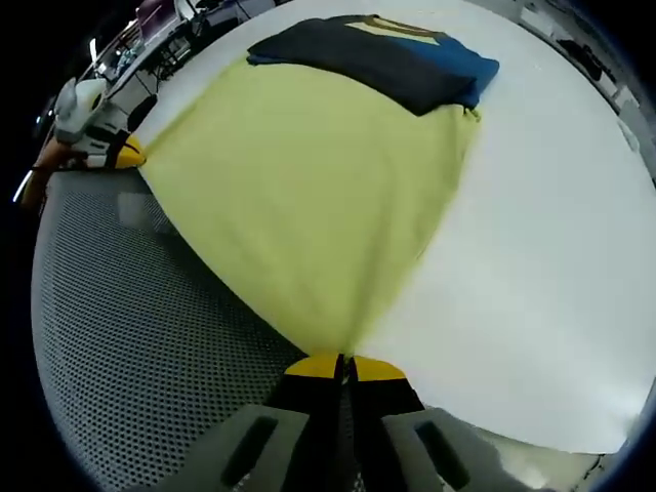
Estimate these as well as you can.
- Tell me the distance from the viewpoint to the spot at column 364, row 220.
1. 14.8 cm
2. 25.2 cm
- 1.
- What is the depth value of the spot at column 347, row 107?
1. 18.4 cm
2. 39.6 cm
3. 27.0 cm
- 1.
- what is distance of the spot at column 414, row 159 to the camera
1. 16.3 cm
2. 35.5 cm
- 1.
